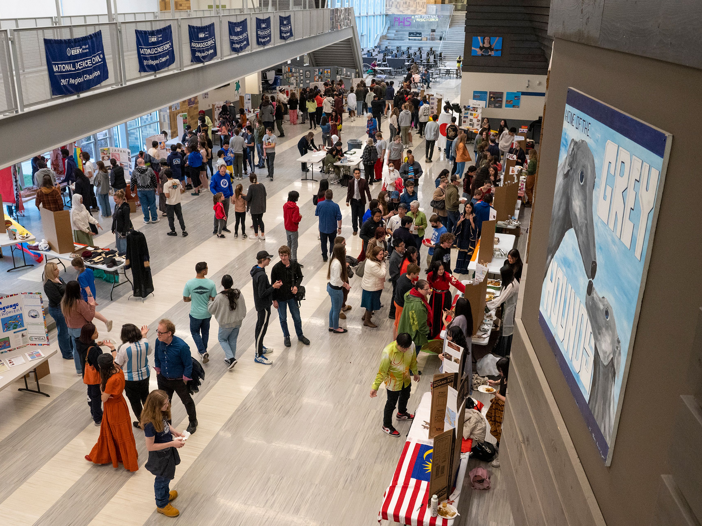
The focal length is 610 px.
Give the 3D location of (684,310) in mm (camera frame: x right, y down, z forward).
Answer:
(1009, 144, 1874)

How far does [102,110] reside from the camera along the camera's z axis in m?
9.49

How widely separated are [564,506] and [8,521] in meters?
5.55

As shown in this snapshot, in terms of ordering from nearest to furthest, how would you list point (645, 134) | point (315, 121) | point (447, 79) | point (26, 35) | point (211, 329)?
point (645, 134) → point (26, 35) → point (211, 329) → point (315, 121) → point (447, 79)

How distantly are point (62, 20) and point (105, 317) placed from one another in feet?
28.6

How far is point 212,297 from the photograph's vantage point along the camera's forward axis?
8224 mm

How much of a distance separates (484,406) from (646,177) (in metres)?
6.00

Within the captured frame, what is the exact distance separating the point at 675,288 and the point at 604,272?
580mm

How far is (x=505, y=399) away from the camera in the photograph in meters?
5.72

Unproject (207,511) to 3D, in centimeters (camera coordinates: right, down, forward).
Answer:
(-144, 250, 615)

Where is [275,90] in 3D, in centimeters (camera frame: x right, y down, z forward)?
(-382, -867, 3085)

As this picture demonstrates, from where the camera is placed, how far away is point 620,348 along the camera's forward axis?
234 cm

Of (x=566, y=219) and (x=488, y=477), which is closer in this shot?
(x=566, y=219)

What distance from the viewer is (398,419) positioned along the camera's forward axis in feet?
24.7

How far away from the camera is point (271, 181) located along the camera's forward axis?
17.7 metres

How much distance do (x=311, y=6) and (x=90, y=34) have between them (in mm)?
25536

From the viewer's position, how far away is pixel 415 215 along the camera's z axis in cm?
1096

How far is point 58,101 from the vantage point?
8.34m

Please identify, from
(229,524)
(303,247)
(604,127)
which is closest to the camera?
(604,127)

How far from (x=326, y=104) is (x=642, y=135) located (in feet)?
71.1

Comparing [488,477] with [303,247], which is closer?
[488,477]

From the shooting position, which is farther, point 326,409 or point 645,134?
point 326,409

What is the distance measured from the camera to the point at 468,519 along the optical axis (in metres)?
6.05
